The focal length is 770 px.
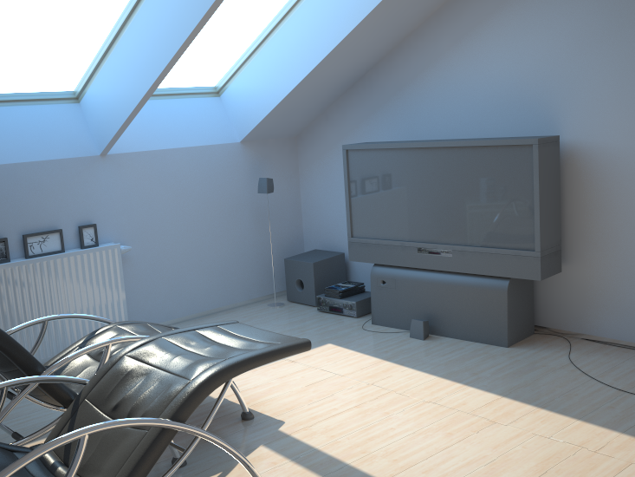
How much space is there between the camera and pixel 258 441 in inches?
162

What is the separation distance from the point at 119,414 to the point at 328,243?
4.27 metres

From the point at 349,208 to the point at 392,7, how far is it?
1.59 meters

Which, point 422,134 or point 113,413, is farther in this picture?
point 422,134

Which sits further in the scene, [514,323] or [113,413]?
[514,323]

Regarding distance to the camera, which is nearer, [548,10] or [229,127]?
[548,10]

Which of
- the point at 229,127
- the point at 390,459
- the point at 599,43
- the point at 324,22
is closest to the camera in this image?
the point at 390,459

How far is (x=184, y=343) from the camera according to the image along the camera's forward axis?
357 cm

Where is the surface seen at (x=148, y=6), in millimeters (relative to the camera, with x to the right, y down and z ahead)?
(-1147, -1573, 5190)

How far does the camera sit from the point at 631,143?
5.02 m

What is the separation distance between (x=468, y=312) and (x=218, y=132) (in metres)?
2.79

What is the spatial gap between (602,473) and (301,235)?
4414mm

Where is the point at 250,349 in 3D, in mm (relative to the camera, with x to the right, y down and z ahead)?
(-298, 493, 3419)

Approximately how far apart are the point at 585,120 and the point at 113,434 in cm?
373

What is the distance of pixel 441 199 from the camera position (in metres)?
5.65

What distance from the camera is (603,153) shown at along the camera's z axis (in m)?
5.17

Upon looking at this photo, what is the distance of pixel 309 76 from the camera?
245 inches

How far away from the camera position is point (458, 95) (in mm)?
5954

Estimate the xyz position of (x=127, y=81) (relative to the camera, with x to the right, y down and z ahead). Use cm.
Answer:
(-138, -114, 555)

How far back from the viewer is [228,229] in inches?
274

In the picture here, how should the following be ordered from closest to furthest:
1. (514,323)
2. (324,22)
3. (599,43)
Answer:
(599,43), (514,323), (324,22)

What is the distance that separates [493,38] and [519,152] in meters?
1.01

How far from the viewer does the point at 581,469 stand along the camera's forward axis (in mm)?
3575
